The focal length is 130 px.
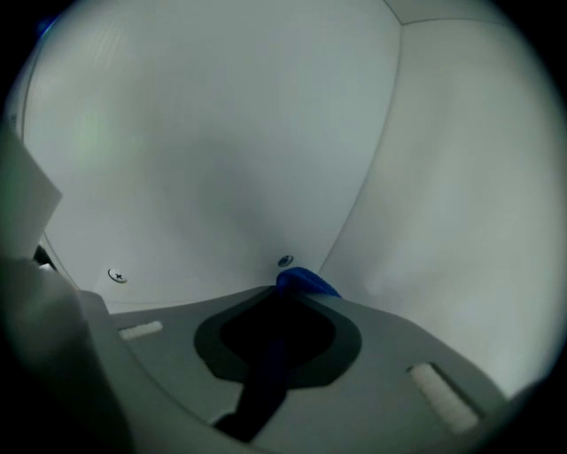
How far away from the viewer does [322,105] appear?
0.07m

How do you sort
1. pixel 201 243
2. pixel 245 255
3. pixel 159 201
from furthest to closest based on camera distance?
pixel 245 255 → pixel 201 243 → pixel 159 201

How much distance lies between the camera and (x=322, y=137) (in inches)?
3.14

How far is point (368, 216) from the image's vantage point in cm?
10.4

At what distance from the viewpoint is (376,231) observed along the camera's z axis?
0.10 meters

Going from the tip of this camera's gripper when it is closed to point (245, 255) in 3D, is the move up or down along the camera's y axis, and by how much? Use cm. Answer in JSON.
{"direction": "up", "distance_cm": 2.8}

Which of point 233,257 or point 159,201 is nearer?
point 159,201

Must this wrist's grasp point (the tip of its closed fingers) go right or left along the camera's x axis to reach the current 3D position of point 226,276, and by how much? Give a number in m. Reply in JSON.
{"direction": "left", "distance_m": 0.041}

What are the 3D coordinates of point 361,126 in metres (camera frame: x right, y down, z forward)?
(0.062, -0.078, 0.083)

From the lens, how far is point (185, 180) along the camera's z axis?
61mm

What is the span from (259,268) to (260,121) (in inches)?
4.31

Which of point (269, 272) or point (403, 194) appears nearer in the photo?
point (403, 194)

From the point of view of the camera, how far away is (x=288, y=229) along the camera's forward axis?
0.11 meters

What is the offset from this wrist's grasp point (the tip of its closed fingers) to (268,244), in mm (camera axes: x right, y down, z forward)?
(-4, -37, 1)

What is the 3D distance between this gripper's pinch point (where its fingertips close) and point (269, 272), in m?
0.02

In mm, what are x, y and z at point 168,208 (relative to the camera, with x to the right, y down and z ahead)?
(-66, -9, 63)

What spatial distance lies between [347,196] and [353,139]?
0.05m

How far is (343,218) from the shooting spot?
0.12 meters

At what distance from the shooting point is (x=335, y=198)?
11.1cm

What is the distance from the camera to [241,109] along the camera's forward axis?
0.179 feet

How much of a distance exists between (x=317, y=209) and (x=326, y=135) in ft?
0.19

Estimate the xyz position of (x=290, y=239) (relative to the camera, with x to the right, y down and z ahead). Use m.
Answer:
(0.006, 0.013, 0.114)

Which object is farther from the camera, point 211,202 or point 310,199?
point 310,199

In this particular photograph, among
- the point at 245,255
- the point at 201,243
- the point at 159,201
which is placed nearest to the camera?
the point at 159,201

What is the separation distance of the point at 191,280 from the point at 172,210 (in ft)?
0.20

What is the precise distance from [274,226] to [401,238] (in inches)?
3.84
